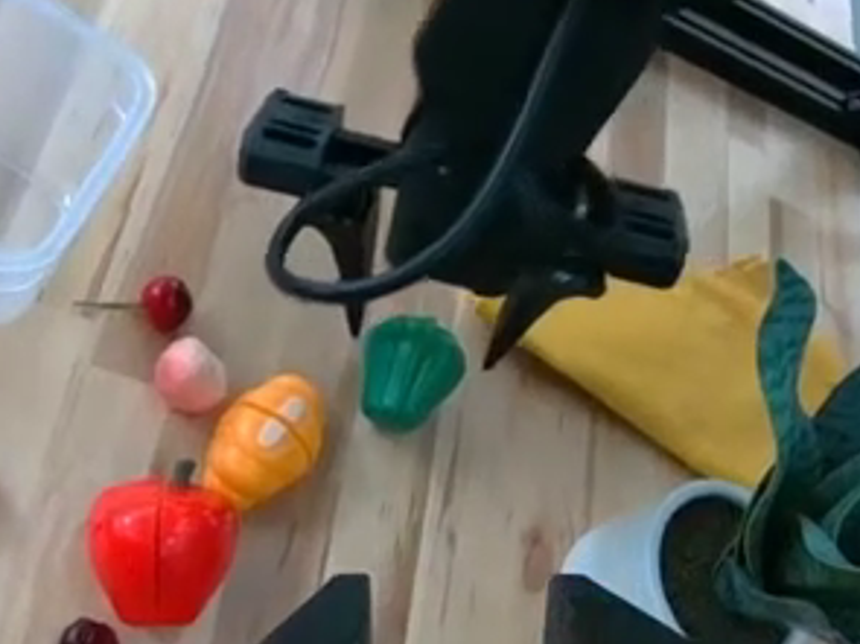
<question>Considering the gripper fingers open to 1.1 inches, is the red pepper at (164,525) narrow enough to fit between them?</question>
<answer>nope</answer>
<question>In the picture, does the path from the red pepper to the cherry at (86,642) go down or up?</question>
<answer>down</answer>
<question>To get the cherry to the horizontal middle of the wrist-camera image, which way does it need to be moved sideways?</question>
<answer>right</answer>
